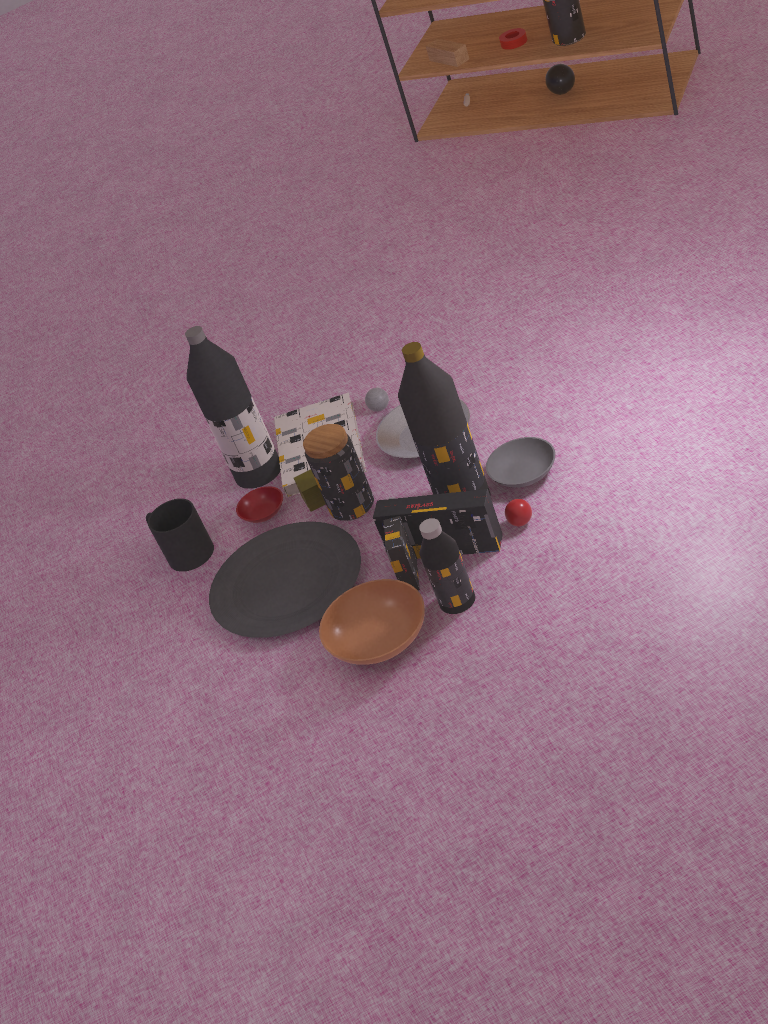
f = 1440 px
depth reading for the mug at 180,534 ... 7.7 ft
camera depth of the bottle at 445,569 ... 6.9 ft
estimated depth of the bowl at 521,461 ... 7.7 ft
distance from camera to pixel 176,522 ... 8.0 ft
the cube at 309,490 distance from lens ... 7.9 ft
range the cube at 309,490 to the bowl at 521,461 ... 1.2 ft
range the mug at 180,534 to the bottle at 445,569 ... 1.7 ft
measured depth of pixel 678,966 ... 5.3 ft
